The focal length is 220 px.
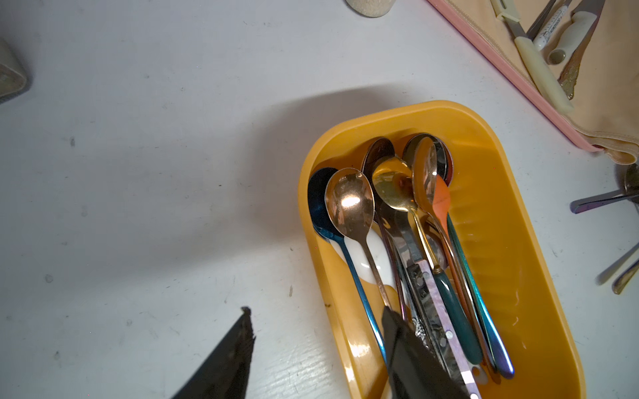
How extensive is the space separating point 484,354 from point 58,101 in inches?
15.45

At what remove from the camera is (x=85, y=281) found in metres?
0.16

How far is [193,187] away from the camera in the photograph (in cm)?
18.2

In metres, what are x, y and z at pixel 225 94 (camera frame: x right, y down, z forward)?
(-0.081, -0.083, 0.198)

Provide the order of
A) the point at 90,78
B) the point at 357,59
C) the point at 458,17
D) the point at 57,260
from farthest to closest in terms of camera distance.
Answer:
1. the point at 458,17
2. the point at 357,59
3. the point at 90,78
4. the point at 57,260

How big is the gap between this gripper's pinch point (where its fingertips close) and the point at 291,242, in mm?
101

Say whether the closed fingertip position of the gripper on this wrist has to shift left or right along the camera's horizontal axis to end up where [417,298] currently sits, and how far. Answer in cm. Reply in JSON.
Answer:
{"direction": "right", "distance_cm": 8.1}

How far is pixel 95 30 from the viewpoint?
183 millimetres

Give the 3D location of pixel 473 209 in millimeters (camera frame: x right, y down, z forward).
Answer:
(140, 12, 200)

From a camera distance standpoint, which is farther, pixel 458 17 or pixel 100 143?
pixel 458 17

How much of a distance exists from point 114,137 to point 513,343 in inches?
14.38

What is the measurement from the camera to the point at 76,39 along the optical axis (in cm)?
17.9

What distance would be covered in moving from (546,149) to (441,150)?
183mm

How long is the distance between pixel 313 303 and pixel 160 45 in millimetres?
245

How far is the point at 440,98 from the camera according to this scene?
24.6 centimetres

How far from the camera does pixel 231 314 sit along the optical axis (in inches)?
6.90

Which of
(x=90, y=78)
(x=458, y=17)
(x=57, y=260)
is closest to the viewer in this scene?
(x=57, y=260)

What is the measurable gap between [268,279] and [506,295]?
0.20 metres

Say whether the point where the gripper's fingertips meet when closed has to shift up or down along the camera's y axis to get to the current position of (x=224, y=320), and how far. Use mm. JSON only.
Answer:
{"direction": "down", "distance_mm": 40}

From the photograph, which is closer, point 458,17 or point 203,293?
point 203,293

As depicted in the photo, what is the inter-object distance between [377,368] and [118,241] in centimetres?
22.8

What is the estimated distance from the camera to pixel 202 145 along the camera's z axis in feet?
0.62

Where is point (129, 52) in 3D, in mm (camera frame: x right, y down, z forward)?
(-157, -112, 186)

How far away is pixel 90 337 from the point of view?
0.508 feet

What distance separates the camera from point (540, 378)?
0.17 m

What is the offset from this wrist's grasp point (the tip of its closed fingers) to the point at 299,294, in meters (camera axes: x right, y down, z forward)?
(-0.016, 0.027, 0.093)
